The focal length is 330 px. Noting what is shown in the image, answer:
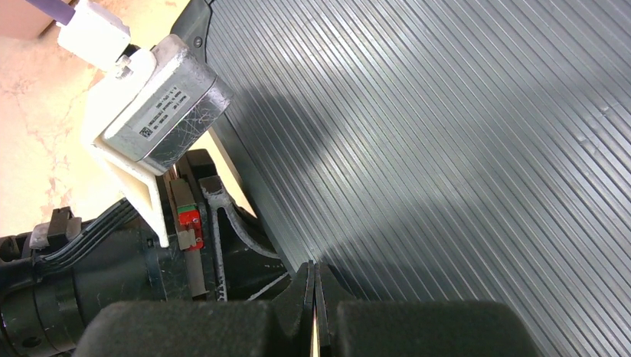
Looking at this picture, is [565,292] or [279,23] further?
[279,23]

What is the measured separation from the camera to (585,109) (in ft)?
0.34

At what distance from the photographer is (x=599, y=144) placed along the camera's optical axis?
0.340ft

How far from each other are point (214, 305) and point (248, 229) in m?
0.14

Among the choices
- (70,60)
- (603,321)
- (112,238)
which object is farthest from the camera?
(70,60)

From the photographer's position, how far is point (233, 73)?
0.17 m

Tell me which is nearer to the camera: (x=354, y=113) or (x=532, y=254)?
(x=532, y=254)

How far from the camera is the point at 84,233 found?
146 mm

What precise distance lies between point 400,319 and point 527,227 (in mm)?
102

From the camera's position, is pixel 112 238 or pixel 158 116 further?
pixel 112 238

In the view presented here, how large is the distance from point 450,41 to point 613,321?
0.11 m

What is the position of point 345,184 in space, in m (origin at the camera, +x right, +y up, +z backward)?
(0.013, -0.003, -0.146)

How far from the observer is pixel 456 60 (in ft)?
0.40

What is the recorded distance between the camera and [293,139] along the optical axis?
15.9 cm

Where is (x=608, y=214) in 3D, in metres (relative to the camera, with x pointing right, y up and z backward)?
(0.094, -0.011, -0.103)

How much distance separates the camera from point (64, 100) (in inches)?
17.42

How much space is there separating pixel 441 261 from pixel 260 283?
0.10 metres

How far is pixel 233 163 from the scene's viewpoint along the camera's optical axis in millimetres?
179

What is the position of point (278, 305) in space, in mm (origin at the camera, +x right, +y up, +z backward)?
(-10, -33, -86)

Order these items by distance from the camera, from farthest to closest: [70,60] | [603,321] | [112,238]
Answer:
[70,60]
[112,238]
[603,321]

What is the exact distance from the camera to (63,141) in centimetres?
44.8

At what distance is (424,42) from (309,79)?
0.05m

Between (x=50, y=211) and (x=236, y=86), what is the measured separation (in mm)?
466
